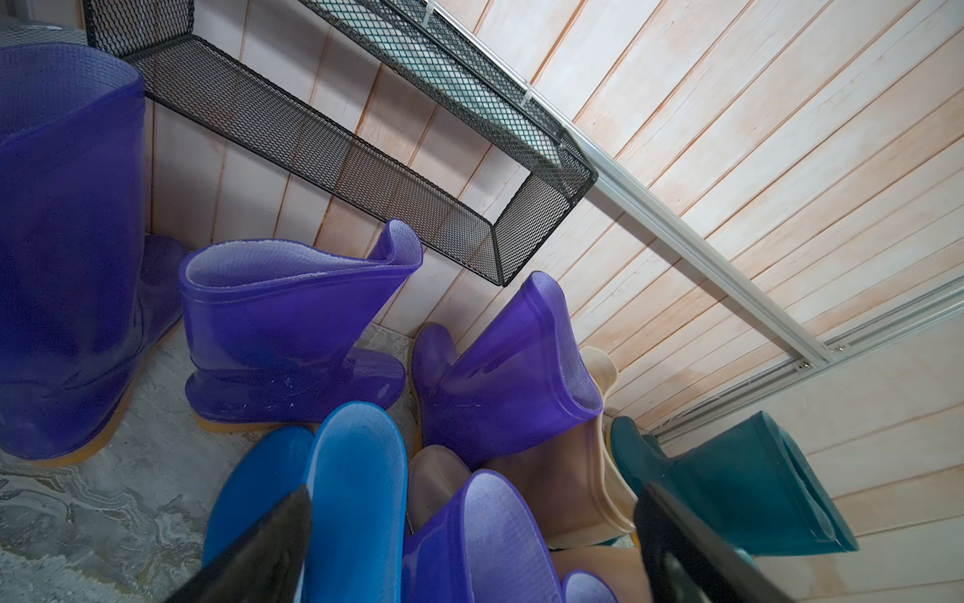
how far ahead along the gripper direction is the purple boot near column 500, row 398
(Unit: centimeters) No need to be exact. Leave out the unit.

20

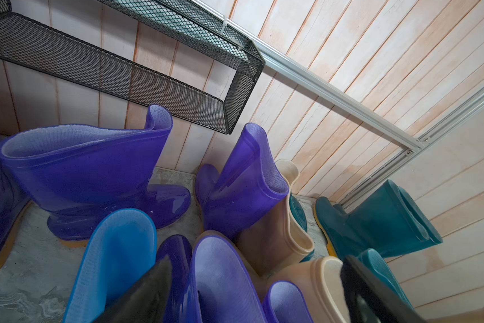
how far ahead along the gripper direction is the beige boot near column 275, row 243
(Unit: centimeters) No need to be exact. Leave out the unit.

15

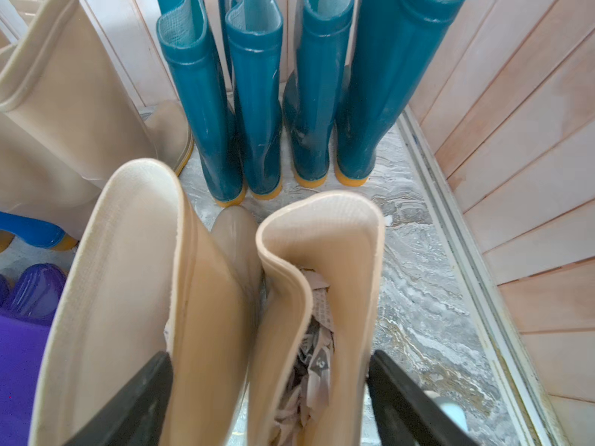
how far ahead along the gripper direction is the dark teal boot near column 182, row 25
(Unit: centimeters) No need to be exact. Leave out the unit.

19

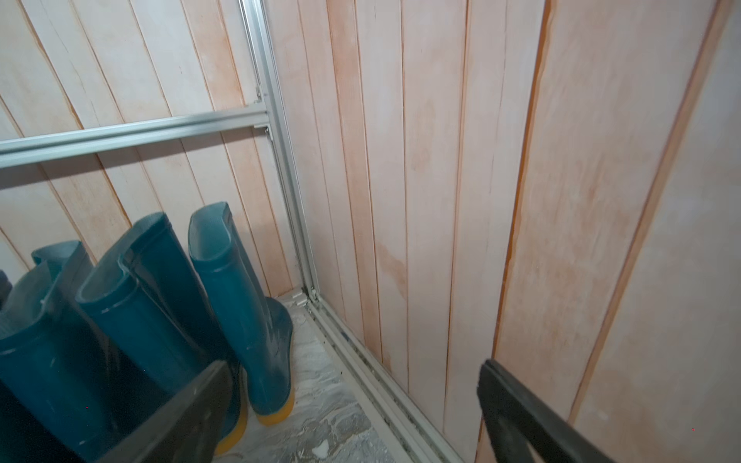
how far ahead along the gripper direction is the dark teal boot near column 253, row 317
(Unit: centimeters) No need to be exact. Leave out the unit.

15

